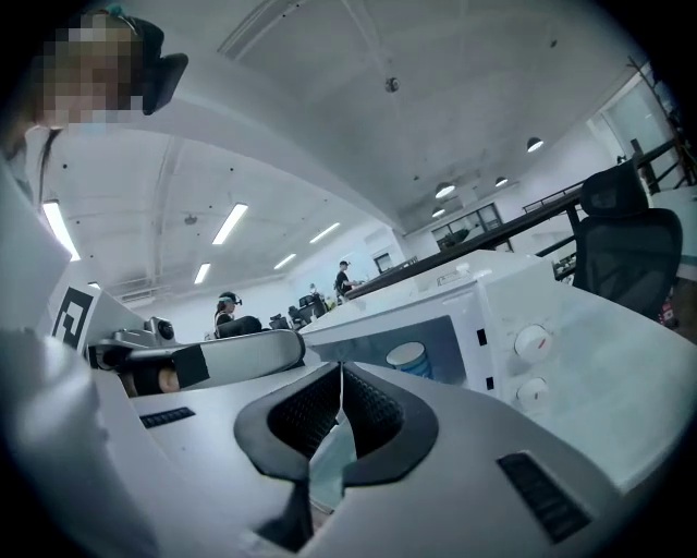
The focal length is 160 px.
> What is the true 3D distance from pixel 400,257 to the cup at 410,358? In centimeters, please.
503.5 centimeters
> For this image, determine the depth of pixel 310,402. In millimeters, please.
75 millimeters
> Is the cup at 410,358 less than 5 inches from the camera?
no
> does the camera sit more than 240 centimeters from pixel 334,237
yes
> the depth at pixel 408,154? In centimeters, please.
292.9 centimeters
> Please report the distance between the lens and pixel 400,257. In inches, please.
195.9 inches
